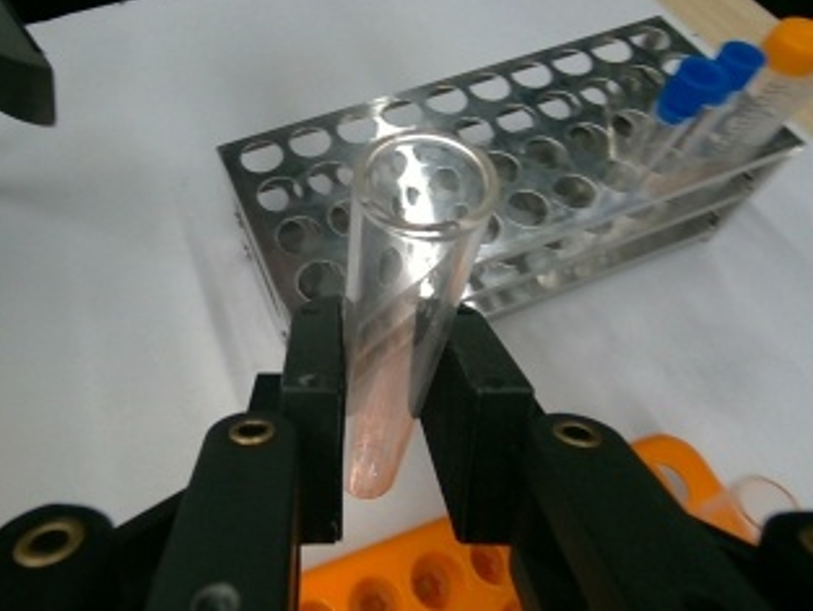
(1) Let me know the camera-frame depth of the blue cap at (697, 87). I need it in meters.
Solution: 0.196 m.
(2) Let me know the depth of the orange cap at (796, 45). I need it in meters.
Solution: 0.201 m.
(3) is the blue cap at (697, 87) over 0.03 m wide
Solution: No.
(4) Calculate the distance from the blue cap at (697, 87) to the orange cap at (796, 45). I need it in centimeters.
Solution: 4.2 cm.
